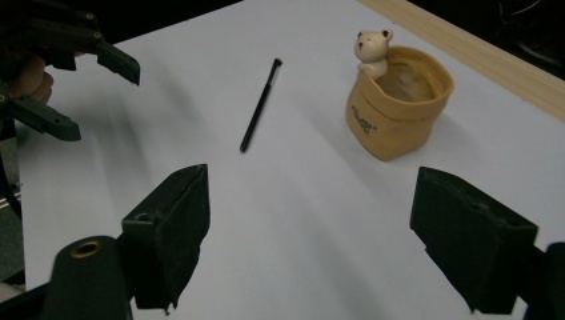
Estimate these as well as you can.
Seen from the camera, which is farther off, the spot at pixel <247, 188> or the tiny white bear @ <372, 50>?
the spot at pixel <247, 188>
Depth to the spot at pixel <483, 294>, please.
6.9 cm
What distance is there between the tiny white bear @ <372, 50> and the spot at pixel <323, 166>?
11.2 cm
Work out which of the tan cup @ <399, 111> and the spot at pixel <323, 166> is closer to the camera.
the tan cup @ <399, 111>
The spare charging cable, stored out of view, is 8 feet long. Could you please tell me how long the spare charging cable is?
The spare charging cable is 8 feet long.
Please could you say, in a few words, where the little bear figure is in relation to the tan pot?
On the pot's rim
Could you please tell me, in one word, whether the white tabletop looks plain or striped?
Plain
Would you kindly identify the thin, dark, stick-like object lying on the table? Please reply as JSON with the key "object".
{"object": "thin black pen-like stick"}
